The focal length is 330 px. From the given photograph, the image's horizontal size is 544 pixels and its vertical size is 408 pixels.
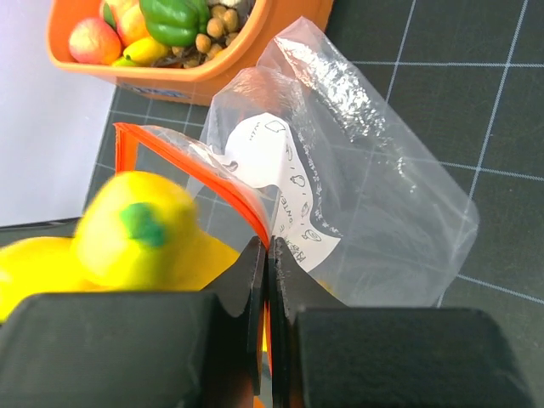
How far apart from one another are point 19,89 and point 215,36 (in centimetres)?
38.9

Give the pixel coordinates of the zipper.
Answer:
(194, 168)

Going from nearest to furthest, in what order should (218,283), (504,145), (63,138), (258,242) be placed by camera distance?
(218,283) → (258,242) → (504,145) → (63,138)

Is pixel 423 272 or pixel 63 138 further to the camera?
pixel 63 138

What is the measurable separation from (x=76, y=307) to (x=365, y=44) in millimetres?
445

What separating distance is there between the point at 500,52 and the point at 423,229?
195 millimetres

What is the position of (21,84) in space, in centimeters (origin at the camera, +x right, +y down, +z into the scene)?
(-43.2, -20.4, 56.5)

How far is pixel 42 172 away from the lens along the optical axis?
62.3cm

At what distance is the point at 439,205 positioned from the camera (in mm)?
343

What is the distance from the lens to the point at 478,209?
0.33m

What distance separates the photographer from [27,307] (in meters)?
0.04

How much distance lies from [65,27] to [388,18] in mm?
445

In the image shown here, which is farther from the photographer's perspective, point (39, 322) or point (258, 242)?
point (258, 242)

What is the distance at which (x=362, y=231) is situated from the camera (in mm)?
336

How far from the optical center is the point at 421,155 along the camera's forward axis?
35.8 centimetres

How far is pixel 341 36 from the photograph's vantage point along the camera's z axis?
0.42 m

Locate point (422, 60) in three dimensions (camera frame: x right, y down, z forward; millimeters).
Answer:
(167, -160, 370)

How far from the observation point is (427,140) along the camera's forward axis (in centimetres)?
35.7
